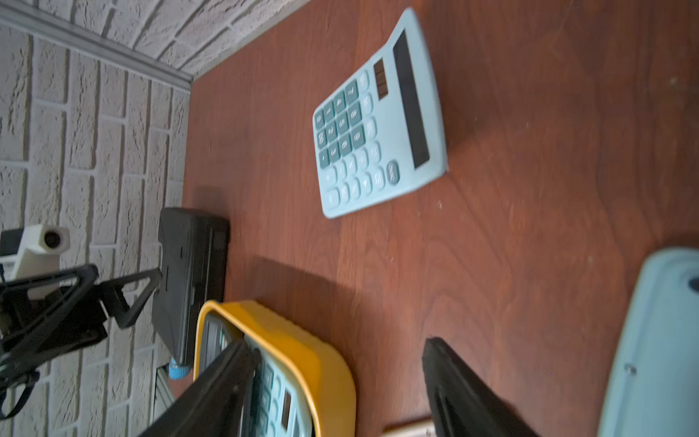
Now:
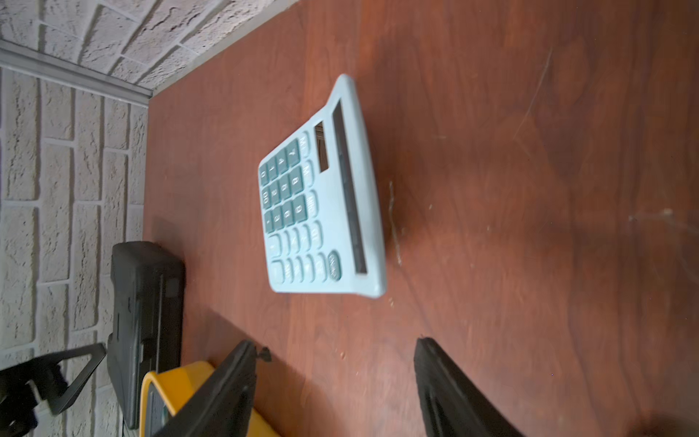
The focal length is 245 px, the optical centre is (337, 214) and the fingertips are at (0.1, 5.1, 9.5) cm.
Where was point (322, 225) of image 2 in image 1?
[381, 143]
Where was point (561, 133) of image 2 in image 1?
[589, 38]
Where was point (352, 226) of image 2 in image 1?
[412, 132]
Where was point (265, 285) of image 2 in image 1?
[316, 217]
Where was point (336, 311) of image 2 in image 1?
[387, 224]
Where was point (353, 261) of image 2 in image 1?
[412, 161]
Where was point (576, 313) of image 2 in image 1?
[602, 172]
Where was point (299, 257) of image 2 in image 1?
[356, 178]
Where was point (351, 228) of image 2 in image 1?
[411, 134]
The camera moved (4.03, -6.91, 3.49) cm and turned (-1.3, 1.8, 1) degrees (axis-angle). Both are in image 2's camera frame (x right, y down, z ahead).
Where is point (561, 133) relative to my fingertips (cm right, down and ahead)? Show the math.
Same point in image 1: (589, 38)
Lens distortion: small, but non-square pixels can throw off triangulation
Depth ≈ 11.4 cm
Right of the camera ≈ 10.5 cm
Down from the camera ≈ -3.5 cm
From the fingertips = (right, down, depth) - fingertips = (10.5, -3.5, 11.4) - (0.1, 5.1, 9.5) = (10.4, -8.6, 1.9) cm
Between the fingers? no
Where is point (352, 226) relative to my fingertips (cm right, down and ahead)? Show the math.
Same point in image 1: (412, 132)
Lens distortion: small, but non-square pixels can throw off triangulation
Depth ≈ 14.7 cm
Right of the camera = (x - centre x) * depth / focal length = (352 - 337) * 14.7 / 245 = 0.9 cm
Down from the camera = (y - centre y) * depth / focal length = (226 - 214) * 14.7 / 245 = 0.7 cm
From the fingertips = (right, down, depth) - fingertips = (0.9, 0.7, 14.7) - (0.1, 5.1, 9.5) = (0.8, -4.4, 5.2) cm
Between the fingers? no
